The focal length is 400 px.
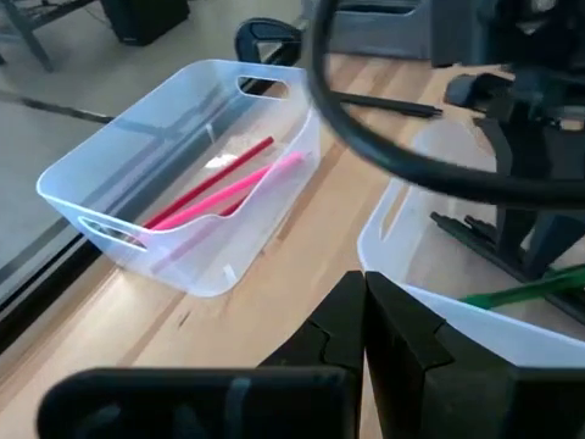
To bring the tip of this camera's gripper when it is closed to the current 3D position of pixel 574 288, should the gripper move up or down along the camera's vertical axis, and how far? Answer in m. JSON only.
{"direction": "down", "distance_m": 0.024}

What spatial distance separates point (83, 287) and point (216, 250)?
0.131 meters

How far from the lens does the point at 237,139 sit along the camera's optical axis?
0.423 meters

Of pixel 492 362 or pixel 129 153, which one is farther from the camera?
pixel 129 153

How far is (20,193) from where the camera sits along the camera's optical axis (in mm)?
2018

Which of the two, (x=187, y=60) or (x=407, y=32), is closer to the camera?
(x=407, y=32)

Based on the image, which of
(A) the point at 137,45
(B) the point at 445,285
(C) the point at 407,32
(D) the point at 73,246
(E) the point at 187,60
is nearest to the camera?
(B) the point at 445,285

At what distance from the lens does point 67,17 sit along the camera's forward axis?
377.0cm

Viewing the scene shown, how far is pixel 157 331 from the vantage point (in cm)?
29.2

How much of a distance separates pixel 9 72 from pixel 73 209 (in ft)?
11.907

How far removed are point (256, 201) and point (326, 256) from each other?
68 mm

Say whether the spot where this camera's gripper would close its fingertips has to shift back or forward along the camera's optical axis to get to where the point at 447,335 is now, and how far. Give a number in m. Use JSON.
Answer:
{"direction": "back", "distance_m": 0.040}

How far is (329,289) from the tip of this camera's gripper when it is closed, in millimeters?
181

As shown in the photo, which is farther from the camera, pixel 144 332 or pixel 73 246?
pixel 73 246

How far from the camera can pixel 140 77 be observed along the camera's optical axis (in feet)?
9.005

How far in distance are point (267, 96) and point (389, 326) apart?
35.2cm

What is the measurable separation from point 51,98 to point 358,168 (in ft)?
9.754

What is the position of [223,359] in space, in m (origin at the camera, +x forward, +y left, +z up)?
(0.267, 0.045, -0.093)

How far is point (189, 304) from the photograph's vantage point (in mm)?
302

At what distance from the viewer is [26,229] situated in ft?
5.935

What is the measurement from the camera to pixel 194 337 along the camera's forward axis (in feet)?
0.929

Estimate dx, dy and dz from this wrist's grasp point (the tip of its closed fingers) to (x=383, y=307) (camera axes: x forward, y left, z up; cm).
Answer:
(-2.7, 0.2, 0.2)

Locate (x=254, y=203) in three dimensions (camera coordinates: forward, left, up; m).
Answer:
(0.284, 0.026, 0.012)

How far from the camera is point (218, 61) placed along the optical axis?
1.255ft

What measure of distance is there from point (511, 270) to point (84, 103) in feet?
9.397

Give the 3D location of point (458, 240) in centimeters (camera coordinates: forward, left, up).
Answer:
(28.8, -12.6, -1.6)

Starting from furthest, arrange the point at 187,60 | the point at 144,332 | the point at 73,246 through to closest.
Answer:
the point at 187,60, the point at 73,246, the point at 144,332
